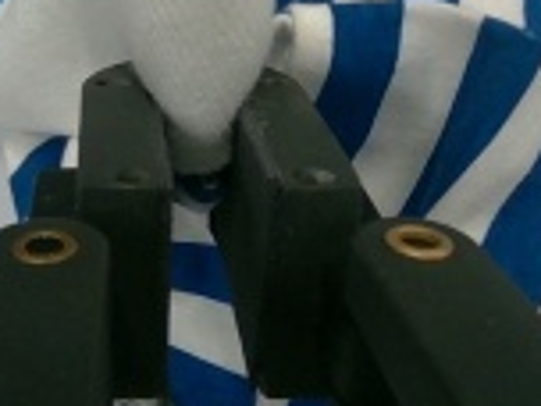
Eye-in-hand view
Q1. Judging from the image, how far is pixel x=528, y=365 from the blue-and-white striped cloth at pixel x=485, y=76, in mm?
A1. 48

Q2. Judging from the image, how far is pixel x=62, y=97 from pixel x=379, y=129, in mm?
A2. 51

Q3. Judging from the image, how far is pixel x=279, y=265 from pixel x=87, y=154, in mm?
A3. 24

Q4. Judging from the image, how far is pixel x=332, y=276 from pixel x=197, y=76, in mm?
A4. 30

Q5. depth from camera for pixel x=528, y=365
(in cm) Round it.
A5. 6

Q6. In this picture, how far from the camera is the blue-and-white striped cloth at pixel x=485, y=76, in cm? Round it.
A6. 10

